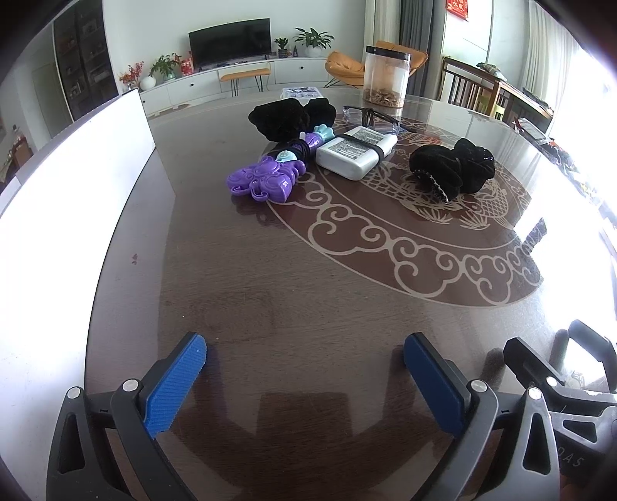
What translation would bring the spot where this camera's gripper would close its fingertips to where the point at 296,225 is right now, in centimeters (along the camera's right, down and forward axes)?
(-0.4, -6.3, 2.9)

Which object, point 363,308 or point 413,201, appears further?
point 413,201

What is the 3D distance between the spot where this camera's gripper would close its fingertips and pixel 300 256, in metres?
0.043

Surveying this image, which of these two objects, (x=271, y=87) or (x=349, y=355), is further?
(x=271, y=87)

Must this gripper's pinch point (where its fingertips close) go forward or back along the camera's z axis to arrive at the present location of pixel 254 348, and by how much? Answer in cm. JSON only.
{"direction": "back", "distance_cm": 1.8}

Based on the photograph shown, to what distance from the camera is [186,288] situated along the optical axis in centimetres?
13.2

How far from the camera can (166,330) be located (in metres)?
0.116

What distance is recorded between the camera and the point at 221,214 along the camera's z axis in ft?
0.551

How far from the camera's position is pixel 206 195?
183 mm

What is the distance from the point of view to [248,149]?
0.228 metres

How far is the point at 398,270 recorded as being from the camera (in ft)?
0.450

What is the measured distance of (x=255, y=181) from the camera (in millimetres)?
163

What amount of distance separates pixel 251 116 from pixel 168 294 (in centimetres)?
16.9

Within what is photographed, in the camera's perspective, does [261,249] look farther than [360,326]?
Yes

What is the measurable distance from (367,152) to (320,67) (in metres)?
2.701

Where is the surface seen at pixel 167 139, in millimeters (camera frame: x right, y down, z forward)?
(-201, -191, 275)

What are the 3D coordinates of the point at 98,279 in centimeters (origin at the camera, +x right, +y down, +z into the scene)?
(-15.9, 1.0, 13.5)

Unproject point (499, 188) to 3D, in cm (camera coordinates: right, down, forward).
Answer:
(23.9, -9.6, 20.3)

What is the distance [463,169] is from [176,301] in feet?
0.836

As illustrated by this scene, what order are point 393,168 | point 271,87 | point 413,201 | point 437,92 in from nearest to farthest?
point 413,201, point 393,168, point 437,92, point 271,87

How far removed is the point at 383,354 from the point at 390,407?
1.09 inches

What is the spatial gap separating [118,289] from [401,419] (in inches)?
7.48

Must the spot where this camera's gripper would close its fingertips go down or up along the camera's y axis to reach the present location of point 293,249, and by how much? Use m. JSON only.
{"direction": "up", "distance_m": 0.046}

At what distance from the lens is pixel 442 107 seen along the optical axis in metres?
0.396

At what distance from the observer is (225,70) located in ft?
5.772

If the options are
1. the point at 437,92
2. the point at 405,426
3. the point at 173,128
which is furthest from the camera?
the point at 437,92

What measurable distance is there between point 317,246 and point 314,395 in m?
0.088
